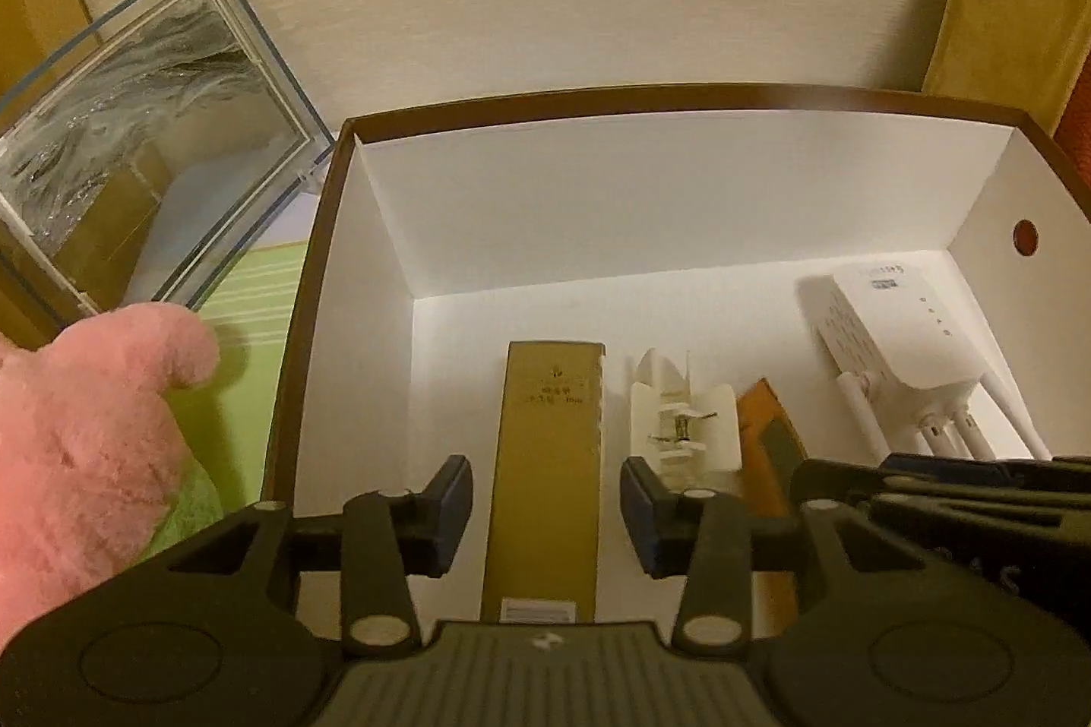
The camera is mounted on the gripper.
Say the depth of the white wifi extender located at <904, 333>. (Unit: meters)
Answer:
Depth: 0.218 m.
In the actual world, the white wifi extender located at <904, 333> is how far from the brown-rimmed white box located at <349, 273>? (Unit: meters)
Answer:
I get 0.234 m.
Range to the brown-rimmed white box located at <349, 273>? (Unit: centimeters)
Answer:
Roughly 19.5 cm.
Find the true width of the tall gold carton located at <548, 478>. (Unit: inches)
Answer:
Around 1.4 in, I'd say.
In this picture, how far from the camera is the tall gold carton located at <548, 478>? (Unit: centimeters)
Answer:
Around 17.8 cm.
